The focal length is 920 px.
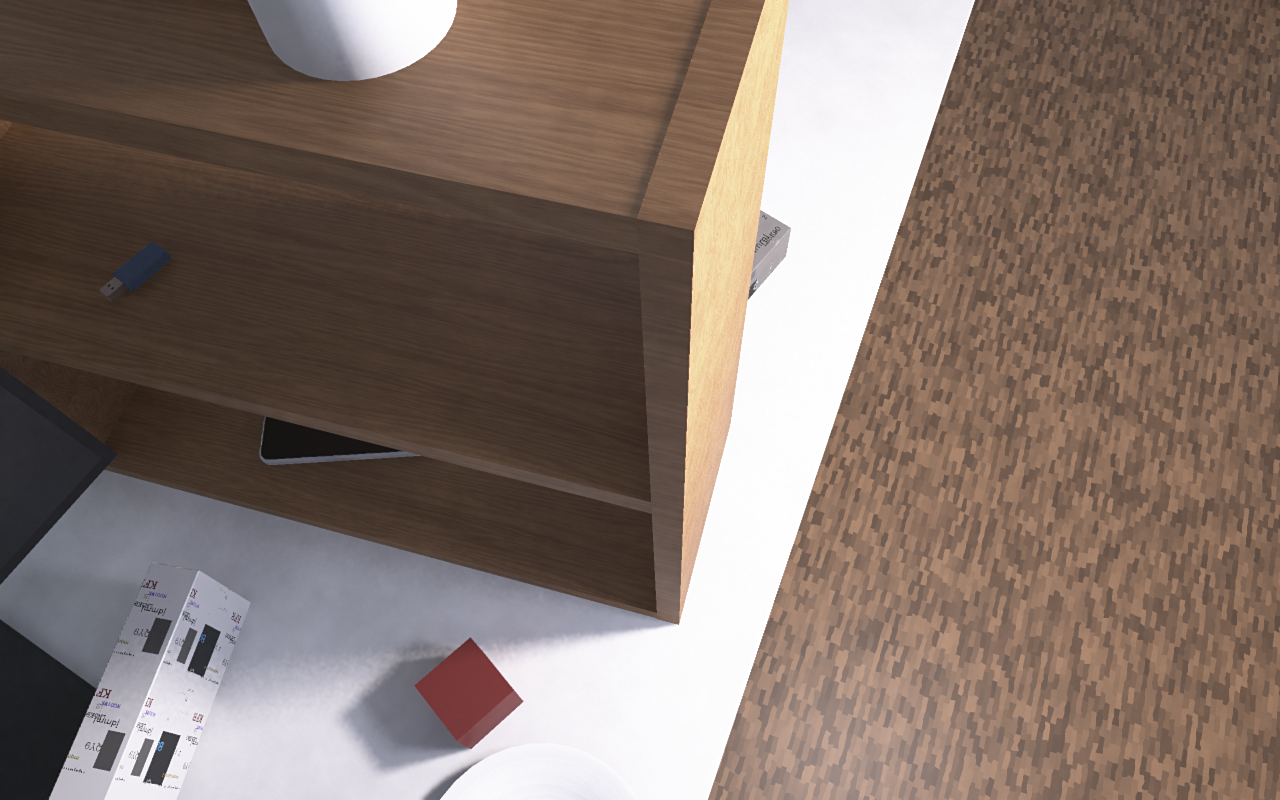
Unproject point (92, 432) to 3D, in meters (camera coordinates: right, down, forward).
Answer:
(-0.453, 0.027, 0.760)

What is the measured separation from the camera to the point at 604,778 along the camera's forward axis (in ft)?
2.120

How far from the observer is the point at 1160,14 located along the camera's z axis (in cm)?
210.9

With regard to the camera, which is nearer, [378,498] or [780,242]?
[378,498]

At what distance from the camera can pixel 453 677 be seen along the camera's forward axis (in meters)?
0.649

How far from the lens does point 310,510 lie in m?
0.744

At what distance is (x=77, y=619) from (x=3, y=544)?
0.129 metres

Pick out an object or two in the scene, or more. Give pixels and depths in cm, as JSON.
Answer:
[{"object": "block", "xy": [468, 694], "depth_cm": 64.3}]

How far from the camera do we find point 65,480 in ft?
2.118

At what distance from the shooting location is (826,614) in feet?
4.960

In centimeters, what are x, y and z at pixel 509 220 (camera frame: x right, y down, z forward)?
(-4.1, -5.7, 29.1)

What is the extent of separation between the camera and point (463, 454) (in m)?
0.501

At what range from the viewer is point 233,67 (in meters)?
0.305

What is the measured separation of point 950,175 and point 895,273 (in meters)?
0.283

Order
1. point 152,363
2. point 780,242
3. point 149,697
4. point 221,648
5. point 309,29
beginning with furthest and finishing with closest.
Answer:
point 780,242 → point 221,648 → point 149,697 → point 152,363 → point 309,29

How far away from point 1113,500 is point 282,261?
1.479m

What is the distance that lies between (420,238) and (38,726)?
47.5cm

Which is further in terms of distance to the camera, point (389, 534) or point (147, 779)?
point (389, 534)
